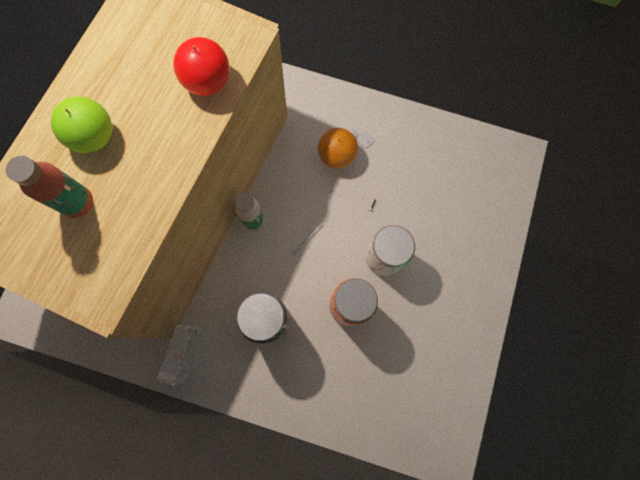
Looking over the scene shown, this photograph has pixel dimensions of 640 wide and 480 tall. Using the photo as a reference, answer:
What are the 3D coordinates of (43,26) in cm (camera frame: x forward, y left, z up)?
(192.5, 116.2, 89.7)

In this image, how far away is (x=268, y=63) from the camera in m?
0.690

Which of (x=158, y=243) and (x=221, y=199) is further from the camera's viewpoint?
(x=221, y=199)

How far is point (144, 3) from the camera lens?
0.673 metres

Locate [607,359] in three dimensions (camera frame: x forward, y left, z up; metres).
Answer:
(1.682, -1.056, -0.439)

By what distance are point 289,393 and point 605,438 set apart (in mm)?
1403

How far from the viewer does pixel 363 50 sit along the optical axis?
193.2 centimetres

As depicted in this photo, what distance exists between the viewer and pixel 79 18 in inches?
76.23

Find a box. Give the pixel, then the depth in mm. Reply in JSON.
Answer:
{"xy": [179, 355], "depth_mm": 763}

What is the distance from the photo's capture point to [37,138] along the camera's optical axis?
0.625m

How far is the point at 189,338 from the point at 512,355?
1322 mm

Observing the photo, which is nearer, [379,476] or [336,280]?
[379,476]

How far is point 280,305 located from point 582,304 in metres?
1.469

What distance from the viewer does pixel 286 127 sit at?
92.9 centimetres

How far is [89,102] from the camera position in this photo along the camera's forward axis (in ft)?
1.895

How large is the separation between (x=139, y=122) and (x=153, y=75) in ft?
0.241

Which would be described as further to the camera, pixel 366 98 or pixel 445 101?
pixel 445 101

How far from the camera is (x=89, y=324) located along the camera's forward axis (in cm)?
57.4
